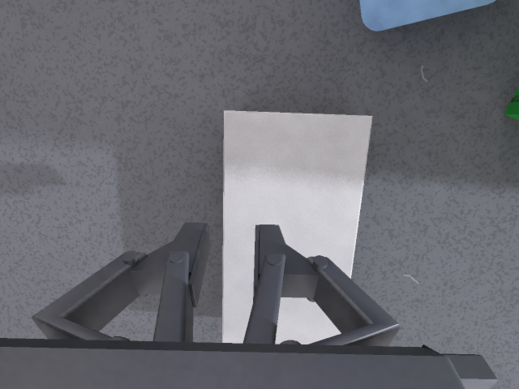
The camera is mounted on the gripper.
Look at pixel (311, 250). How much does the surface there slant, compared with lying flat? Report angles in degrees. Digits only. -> 0
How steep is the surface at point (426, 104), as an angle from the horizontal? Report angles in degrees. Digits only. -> 0
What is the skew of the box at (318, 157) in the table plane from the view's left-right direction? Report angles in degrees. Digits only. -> 88
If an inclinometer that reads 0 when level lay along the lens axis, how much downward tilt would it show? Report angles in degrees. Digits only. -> 76
